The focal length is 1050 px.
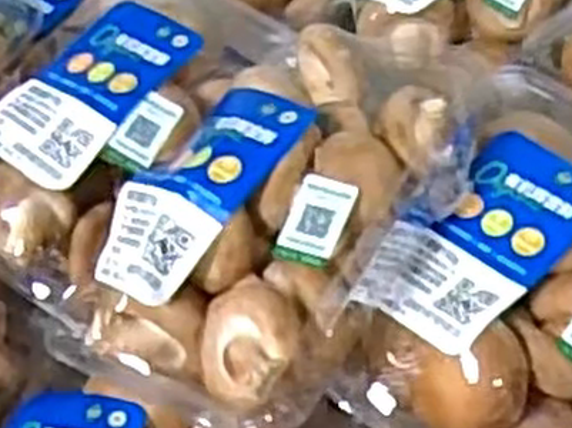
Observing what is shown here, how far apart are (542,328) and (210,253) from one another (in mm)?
133

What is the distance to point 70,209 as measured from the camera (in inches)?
18.29

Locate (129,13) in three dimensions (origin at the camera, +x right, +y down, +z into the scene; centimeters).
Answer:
(-7.4, -9.5, 49.4)

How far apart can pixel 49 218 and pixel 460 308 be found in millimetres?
186

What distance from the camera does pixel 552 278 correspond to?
40.6cm

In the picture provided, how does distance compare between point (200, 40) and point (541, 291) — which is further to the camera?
point (200, 40)

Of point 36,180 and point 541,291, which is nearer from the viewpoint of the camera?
point 541,291

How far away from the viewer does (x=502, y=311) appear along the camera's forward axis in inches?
15.27

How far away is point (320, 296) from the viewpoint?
14.71 inches

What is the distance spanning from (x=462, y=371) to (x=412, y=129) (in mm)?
95

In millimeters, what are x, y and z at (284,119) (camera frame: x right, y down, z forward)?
(-1, -36, 401)

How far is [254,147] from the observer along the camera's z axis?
0.393 meters

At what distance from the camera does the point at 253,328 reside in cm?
36.1

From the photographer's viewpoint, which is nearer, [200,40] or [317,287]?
[317,287]

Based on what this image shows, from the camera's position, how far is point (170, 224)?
0.381 m

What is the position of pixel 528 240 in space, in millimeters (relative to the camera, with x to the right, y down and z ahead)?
(95, 10, 406)

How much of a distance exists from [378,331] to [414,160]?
0.246 feet

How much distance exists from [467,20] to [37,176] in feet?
0.870

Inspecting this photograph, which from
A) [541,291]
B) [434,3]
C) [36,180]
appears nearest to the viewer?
[541,291]

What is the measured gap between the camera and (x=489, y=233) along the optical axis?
1.361 feet

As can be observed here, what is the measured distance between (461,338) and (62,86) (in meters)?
0.211

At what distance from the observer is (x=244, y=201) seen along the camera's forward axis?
384 mm

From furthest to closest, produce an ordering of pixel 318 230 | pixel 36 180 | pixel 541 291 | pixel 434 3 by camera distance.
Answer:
pixel 434 3
pixel 36 180
pixel 541 291
pixel 318 230
